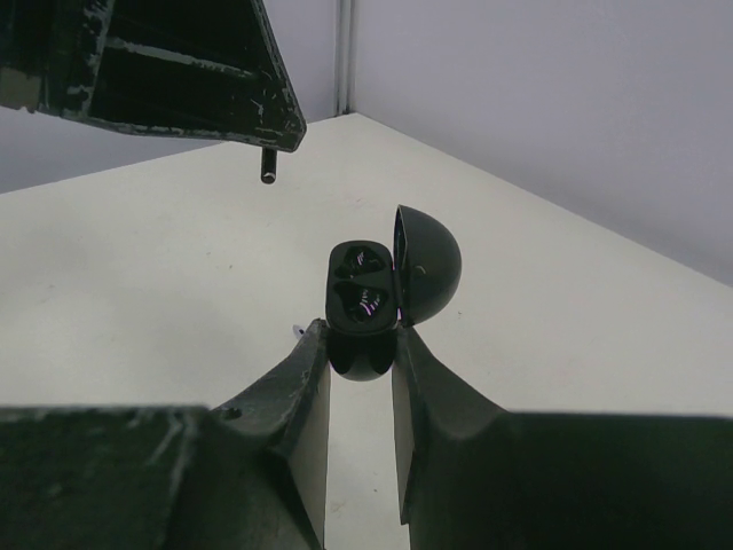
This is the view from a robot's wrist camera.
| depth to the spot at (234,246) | 19.2 in |
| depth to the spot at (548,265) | 19.9 in |
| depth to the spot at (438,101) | 28.8 in |
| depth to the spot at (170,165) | 24.7 in |
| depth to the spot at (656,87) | 19.8 in |
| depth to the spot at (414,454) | 3.6 in |
